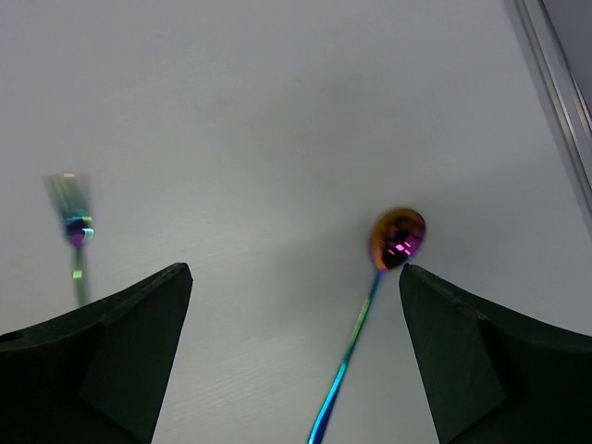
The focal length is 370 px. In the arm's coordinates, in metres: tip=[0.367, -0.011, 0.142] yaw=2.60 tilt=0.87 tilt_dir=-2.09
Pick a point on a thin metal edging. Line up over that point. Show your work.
Thin metal edging: pixel (570, 108)
Spot straight below the gripper: (301, 249)
Offset right in the picture ≈ 0.226 m
Offset up in the picture ≈ 0.115 m
Picture right, in the arm's axes = (cos(yaw), sin(yaw)) = (cos(2.60), sin(2.60)) = (-0.857, 0.516)
Picture up, in the arm's axes = (-sin(yaw), cos(yaw)) = (-0.516, -0.857)
Move = offset right × picture right + offset up × picture up = 0.226 × (-0.857, 0.516) + 0.115 × (-0.516, -0.857) = (-0.253, 0.018) m
New position = tip + move = (0.367, -0.011) + (-0.253, 0.018) = (0.114, 0.007) m
Distance to move = √((-0.253)² + 0.018²) = 0.254 m
Lined up before moving (within 0.02 m)? 0.254 ≥ 0.02, so no
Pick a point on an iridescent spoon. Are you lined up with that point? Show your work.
Iridescent spoon: pixel (398, 236)
Spot straight below the gripper: (301, 249)
Offset right in the picture ≈ 0.074 m
Offset up in the picture ≈ 0.011 m
Picture right, in the arm's axes = (cos(yaw), sin(yaw)) = (cos(2.60), sin(2.60)) = (-0.857, 0.516)
Picture up, in the arm's axes = (-sin(yaw), cos(yaw)) = (-0.516, -0.857)
Move = offset right × picture right + offset up × picture up = 0.074 × (-0.857, 0.516) + 0.011 × (-0.516, -0.857) = (-0.069, 0.029) m
New position = tip + move = (0.367, -0.011) + (-0.069, 0.029) = (0.298, 0.018) m
Distance to move = √((-0.069)² + 0.029²) = 0.075 m
Lined up (within 0.02 m)? 0.075 ≥ 0.02, so no
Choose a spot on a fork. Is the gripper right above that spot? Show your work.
Fork: pixel (68, 198)
Spot straight below the gripper: (301, 249)
Offset right in the picture ≈ -0.197 m
Offset up in the picture ≈ 0.044 m
Picture right, in the arm's axes = (cos(yaw), sin(yaw)) = (cos(2.60), sin(2.60)) = (-0.857, 0.516)
Picture up, in the arm's axes = (-sin(yaw), cos(yaw)) = (-0.516, -0.857)
Move = offset right × picture right + offset up × picture up = -0.197 × (-0.857, 0.516) + 0.044 × (-0.516, -0.857) = (0.146, -0.139) m
New position = tip + move = (0.367, -0.011) + (0.146, -0.139) = (0.513, -0.150) m
Distance to move = √(0.146² + (-0.139)²) = 0.202 m
Lined up (within 0.02 m)? 0.202 ≥ 0.02, so no
